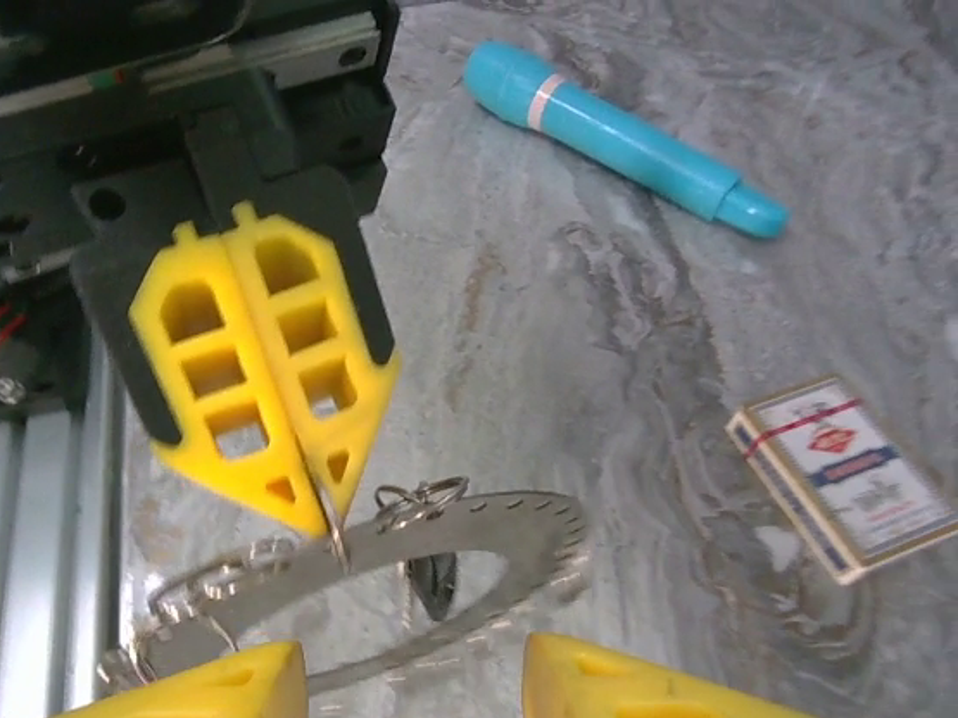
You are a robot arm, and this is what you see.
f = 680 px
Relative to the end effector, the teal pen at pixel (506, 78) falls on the right.
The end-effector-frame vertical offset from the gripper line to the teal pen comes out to 8cm up.
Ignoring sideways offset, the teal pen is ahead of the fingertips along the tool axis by 44cm.
